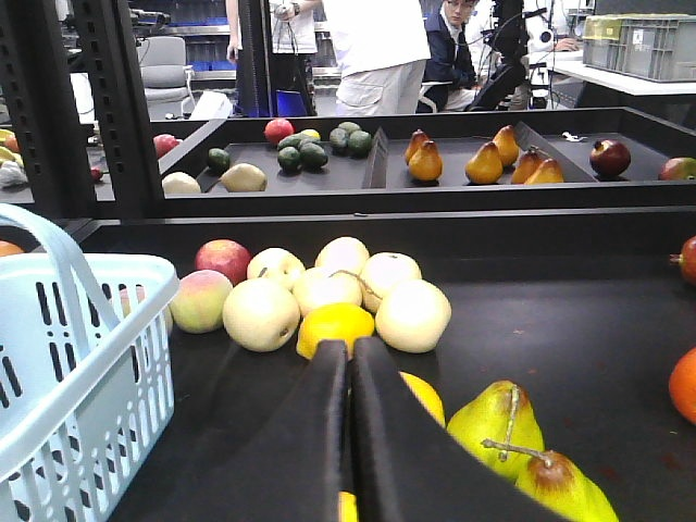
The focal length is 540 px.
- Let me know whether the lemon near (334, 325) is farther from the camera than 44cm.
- Yes
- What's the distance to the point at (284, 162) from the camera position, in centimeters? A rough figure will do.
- Along the camera's viewing axis, the point at (284, 162) is 129cm out.
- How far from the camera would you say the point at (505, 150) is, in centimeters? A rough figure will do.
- The point at (505, 150) appears at a camera distance of 123cm.
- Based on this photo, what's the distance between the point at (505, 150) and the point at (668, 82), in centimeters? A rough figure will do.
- The vector from the point at (505, 150) to the point at (668, 82) has a length of 119cm.
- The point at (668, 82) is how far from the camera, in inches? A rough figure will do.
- The range from the camera to the point at (668, 82) is 79in.
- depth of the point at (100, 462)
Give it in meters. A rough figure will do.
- The z-distance from the camera to the point at (100, 462) is 0.39m.
